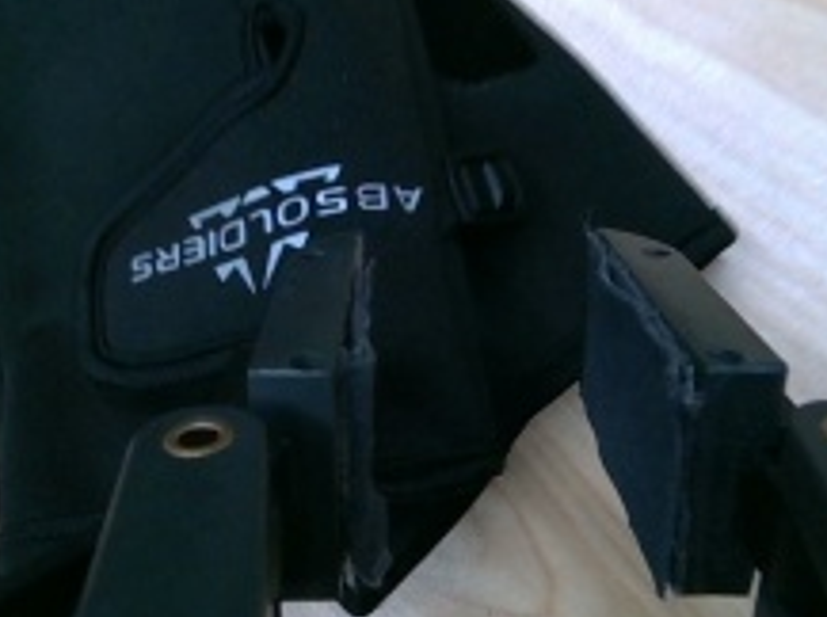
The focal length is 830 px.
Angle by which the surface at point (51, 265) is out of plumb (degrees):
74 degrees
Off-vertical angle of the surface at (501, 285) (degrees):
77 degrees
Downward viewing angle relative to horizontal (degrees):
74 degrees
